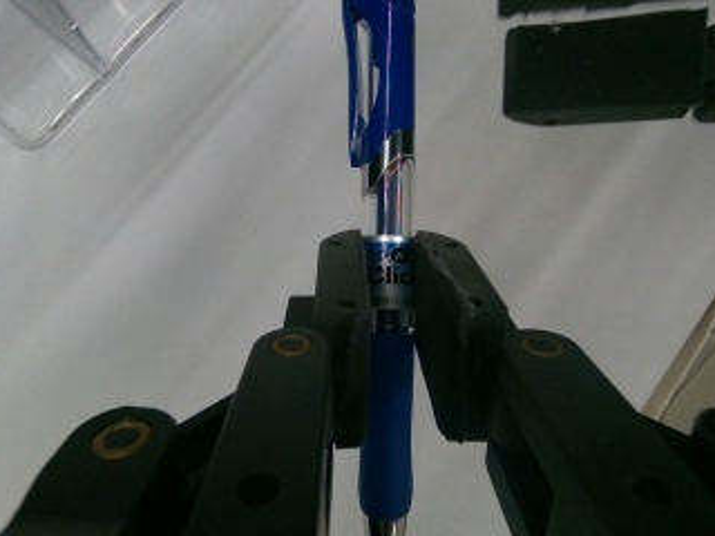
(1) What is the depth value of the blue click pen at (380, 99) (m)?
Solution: 0.096 metres
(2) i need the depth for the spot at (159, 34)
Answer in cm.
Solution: 19.2 centimetres
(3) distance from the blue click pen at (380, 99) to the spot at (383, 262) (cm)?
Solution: 3.3 centimetres
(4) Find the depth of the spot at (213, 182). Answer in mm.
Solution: 193 millimetres
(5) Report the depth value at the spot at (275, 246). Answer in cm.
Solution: 19.7 centimetres
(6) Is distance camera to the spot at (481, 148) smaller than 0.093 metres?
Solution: no
